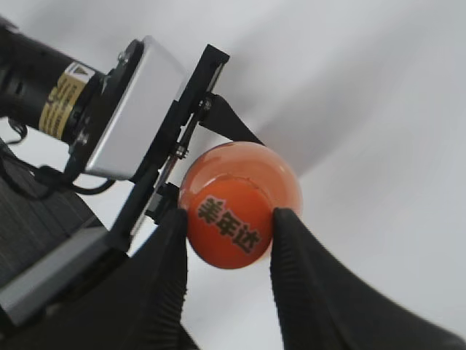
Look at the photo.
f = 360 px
Question: How big is the gap between the gripper tips and the orange cap at pixel x=229, y=227 in centimeters? A rough figure will do. Write numbers in words.
Answer: one centimetre

